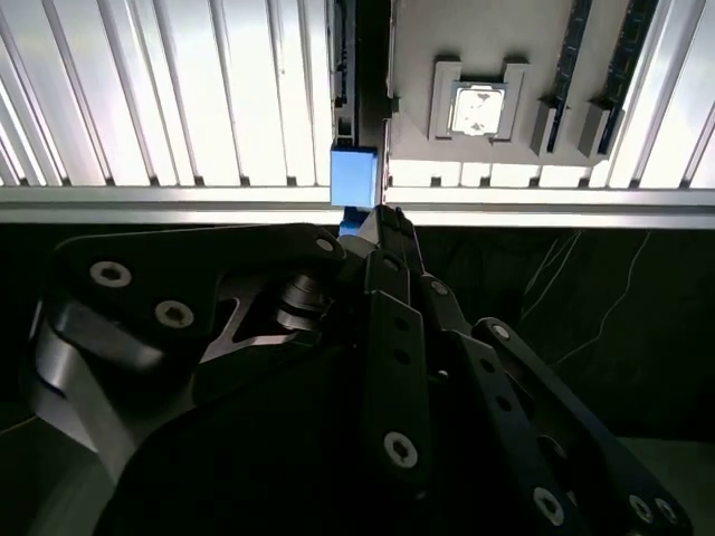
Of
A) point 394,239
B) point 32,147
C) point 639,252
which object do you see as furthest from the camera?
point 639,252

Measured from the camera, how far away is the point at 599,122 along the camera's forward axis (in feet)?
0.984

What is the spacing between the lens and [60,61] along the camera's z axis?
0.325m

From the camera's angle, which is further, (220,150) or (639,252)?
(639,252)

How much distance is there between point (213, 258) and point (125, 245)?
16mm

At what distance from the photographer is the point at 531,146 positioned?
1.073 feet

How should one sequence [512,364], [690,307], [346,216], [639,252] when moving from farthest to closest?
[690,307]
[639,252]
[346,216]
[512,364]

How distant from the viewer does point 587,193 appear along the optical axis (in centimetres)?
36.0

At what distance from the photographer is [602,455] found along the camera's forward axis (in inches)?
3.50

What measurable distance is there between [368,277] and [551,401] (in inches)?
2.06

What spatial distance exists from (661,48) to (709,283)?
4.721ft

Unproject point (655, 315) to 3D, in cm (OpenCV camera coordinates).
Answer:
(100.2, 16.7, 146.6)

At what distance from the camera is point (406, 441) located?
6.7 cm

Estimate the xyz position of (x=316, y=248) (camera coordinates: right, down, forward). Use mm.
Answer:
(-10, -4, 112)

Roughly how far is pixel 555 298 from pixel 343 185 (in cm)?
141.9

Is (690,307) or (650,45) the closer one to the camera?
(650,45)

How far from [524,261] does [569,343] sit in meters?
0.405

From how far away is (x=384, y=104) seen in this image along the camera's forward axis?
0.181 m

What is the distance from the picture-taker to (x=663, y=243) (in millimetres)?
1321

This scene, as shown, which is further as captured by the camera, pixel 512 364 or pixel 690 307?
pixel 690 307

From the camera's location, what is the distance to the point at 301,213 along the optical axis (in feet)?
1.262

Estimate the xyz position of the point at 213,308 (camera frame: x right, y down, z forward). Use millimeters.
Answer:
(-25, 8, 79)

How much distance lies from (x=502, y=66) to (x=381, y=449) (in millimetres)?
305
